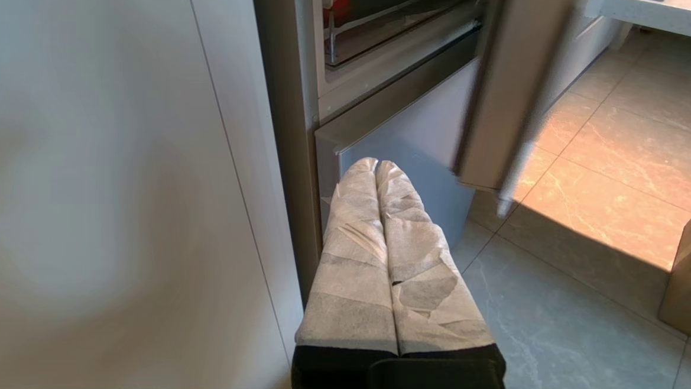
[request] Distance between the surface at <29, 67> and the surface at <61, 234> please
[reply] 6.2 inches
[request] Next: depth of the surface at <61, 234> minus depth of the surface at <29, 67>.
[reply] 3.1 inches
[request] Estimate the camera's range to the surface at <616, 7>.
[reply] 26.6 inches
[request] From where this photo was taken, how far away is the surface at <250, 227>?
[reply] 22.7 inches
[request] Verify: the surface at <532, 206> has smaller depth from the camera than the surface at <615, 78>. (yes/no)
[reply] Yes
